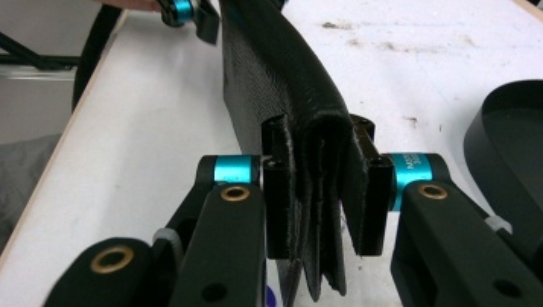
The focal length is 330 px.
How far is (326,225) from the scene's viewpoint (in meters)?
0.10

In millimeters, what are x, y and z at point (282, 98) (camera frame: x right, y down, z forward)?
(4, -19, 113)

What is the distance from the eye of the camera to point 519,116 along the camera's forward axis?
26.3cm

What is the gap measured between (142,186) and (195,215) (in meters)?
0.14

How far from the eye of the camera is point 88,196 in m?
0.20

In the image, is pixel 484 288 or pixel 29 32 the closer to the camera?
pixel 484 288

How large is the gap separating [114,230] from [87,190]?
0.04 meters

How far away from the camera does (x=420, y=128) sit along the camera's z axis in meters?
0.25

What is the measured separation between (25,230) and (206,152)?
0.351 ft

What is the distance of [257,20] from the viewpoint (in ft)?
0.50

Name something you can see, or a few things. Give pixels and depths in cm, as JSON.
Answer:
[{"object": "case", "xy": [286, 76], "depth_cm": 11.0}]

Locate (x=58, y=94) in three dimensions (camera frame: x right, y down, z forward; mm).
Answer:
(-823, -227, 1323)

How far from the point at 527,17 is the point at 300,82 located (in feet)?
1.56

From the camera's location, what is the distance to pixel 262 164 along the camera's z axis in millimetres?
86

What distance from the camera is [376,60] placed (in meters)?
0.32

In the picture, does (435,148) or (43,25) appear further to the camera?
(43,25)

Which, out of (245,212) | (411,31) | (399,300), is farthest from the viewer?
(411,31)

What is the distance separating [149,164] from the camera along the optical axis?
0.22 m
